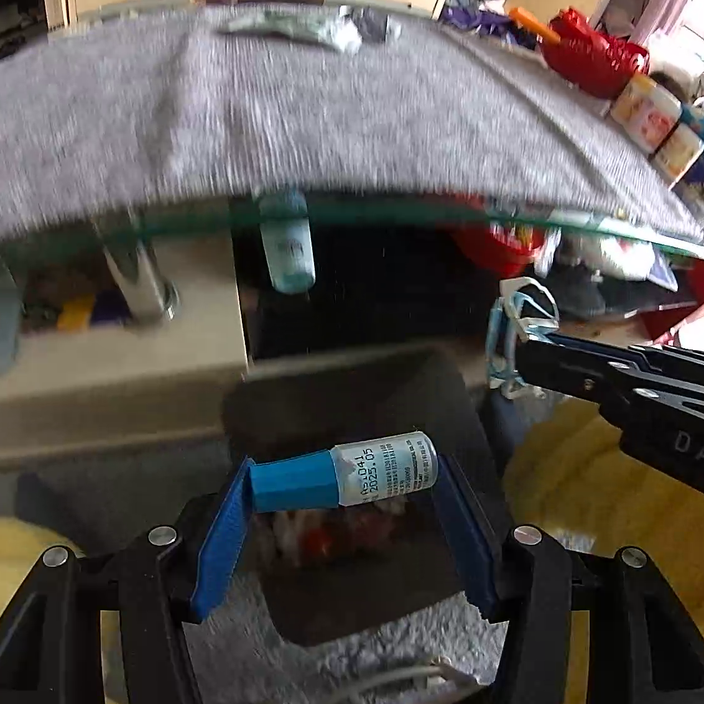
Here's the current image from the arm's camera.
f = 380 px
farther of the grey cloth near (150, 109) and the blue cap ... The grey cloth
